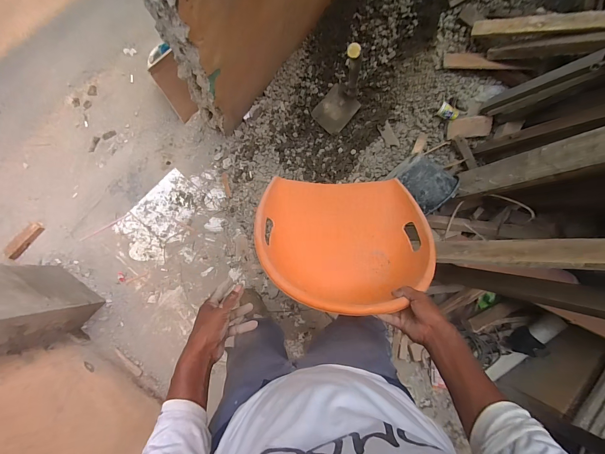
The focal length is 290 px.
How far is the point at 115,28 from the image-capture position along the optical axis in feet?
4.83

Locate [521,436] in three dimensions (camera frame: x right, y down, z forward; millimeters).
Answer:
(271, 258, 361)

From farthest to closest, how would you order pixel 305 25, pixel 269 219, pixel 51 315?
pixel 305 25 → pixel 51 315 → pixel 269 219

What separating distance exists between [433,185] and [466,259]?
1.066ft

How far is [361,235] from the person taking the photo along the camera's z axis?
0.77 m

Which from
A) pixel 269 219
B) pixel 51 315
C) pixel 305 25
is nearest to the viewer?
pixel 269 219

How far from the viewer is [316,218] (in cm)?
78.7

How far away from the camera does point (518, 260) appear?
0.81 m

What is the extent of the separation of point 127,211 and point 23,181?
52.1 centimetres

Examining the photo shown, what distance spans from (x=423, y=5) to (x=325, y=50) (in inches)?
17.30

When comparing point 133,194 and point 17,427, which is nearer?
point 17,427

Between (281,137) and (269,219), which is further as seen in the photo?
(281,137)

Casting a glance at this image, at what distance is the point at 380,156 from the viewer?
4.446ft

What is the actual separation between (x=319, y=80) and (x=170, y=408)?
1.41 m

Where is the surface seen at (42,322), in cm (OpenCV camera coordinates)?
(-87.3, 32.2, 98.3)

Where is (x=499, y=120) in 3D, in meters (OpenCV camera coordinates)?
(0.843, -0.455, 1.252)

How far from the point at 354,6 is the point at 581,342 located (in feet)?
5.30

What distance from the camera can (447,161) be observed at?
1.35 meters

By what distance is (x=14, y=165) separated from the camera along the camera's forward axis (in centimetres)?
137.4

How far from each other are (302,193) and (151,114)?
3.676 feet

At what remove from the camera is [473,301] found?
1.30 meters

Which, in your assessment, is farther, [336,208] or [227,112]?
[227,112]

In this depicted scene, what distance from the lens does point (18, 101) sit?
135.8cm
